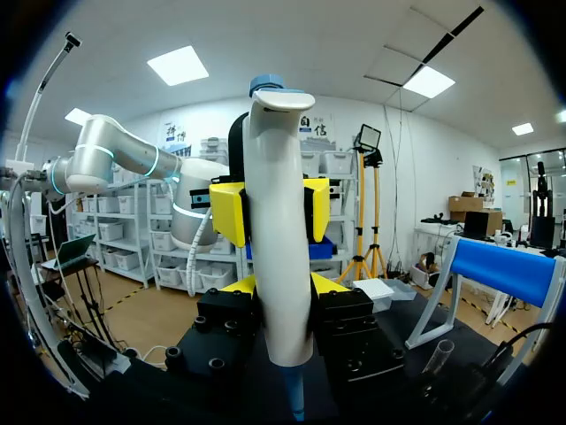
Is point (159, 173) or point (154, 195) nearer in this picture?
point (159, 173)

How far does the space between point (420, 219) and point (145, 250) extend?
4.068m

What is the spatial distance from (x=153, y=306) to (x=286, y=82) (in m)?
3.106

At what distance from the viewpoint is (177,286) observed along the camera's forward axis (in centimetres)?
179.0

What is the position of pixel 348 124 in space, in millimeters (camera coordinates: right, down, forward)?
(853, -1160, 2330)

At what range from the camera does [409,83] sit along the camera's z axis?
160.8 cm

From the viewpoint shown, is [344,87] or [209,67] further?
[344,87]

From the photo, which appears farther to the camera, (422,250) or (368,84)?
(422,250)

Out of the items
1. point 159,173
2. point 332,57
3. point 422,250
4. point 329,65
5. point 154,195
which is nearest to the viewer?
point 159,173

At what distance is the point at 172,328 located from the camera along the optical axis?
117.0 cm

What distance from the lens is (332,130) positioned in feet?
7.637

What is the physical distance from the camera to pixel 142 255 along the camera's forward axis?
1902 millimetres

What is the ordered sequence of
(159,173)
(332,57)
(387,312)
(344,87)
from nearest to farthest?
(387,312) → (159,173) → (332,57) → (344,87)

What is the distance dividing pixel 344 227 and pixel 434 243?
5.319 feet

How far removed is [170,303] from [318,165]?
2.224 m

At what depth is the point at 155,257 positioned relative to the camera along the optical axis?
73.79 inches

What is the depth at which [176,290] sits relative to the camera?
1.887 m

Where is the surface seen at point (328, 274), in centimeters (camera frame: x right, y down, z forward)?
(48.1, 76.8, 202.8)

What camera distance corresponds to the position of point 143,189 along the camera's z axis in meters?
2.128

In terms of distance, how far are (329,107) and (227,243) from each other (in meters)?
2.216

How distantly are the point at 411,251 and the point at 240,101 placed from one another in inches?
133.25

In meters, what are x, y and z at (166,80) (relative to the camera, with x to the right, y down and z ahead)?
(-1.479, -1.565, 1.531)

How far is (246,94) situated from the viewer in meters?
2.271
